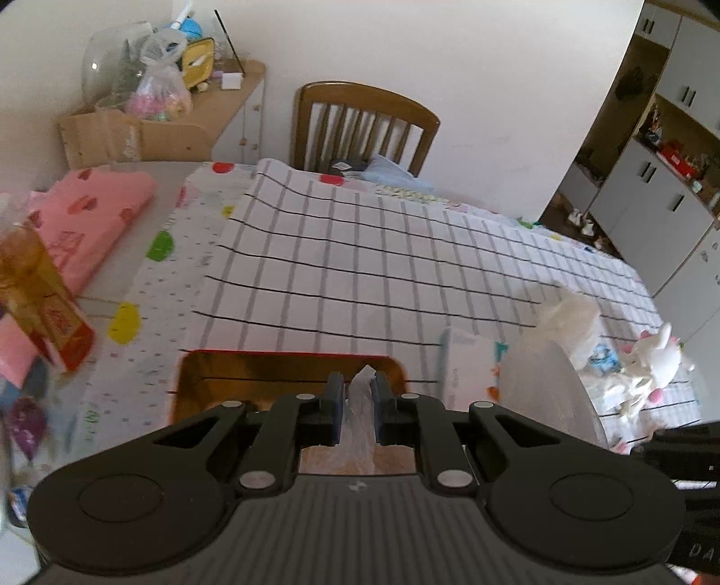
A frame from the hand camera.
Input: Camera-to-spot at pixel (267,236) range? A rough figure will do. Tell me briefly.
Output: Estimated at 42 cm.
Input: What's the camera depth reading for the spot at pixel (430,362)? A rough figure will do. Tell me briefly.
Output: 35 cm from the camera.
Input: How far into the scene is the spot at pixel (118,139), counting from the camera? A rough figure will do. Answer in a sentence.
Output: Its depth is about 43 cm.
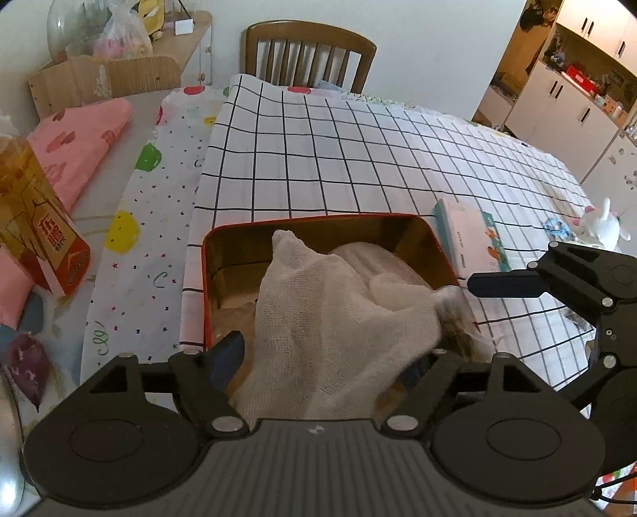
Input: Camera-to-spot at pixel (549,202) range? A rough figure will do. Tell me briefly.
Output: Estimated at 44 cm.
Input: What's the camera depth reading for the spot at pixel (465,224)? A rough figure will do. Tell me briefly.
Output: 31 cm from the camera.
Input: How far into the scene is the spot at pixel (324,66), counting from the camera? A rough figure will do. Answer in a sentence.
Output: Its depth is about 91 cm.
